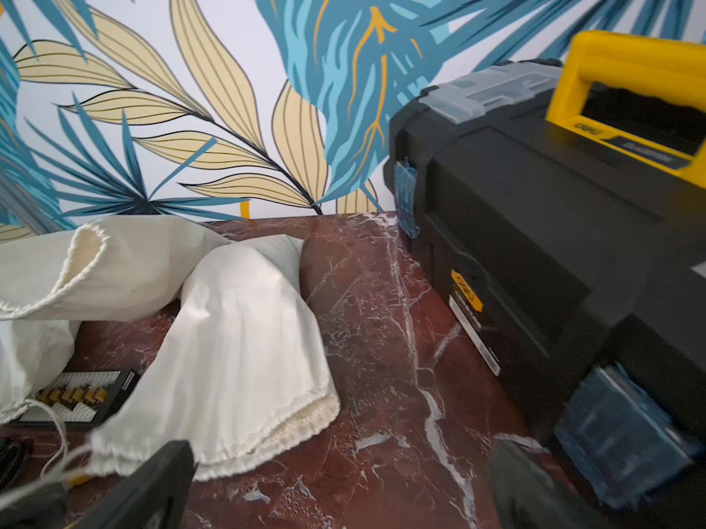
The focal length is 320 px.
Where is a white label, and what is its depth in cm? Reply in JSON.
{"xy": [454, 305], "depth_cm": 34.2}
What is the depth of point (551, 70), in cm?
31.3
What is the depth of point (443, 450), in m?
0.28
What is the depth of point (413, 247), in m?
0.42
